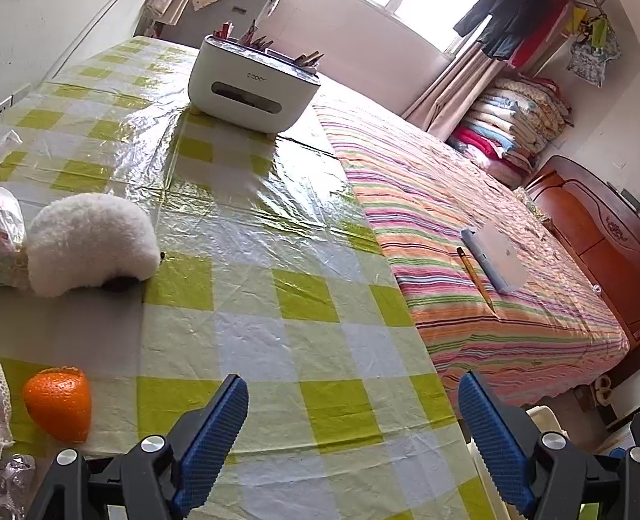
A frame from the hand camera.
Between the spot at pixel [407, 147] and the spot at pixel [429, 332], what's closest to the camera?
spot at pixel [429, 332]

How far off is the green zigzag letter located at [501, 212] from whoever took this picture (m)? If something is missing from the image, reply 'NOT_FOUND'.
NOT_FOUND

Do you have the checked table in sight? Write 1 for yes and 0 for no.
1

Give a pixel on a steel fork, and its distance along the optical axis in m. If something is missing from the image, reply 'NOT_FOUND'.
NOT_FOUND

